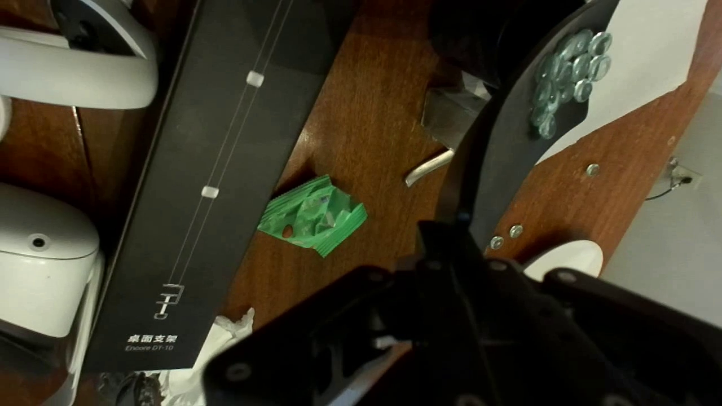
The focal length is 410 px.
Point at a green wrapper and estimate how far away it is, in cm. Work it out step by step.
Pixel: (316, 217)
Opposite edges: (291, 244), (336, 187)
Apparent size = √((336 − 291)² + (244 − 187)²) = 73 px
Actual size ≈ 6.9 cm
Distance from the camera = focal length × actual size / apparent size = 410 × 6.9 / 73 = 38.8 cm
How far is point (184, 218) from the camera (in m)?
0.291
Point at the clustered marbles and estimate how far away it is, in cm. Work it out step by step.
Pixel: (570, 73)
Opposite edges: (529, 117), (608, 33)
Apparent size = √((608 − 529)² + (117 − 33)²) = 115 px
Actual size ≈ 4.6 cm
Distance from the camera = focal length × actual size / apparent size = 410 × 4.6 / 115 = 16.4 cm
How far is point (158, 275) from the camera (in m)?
0.307
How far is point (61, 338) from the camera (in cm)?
28.6
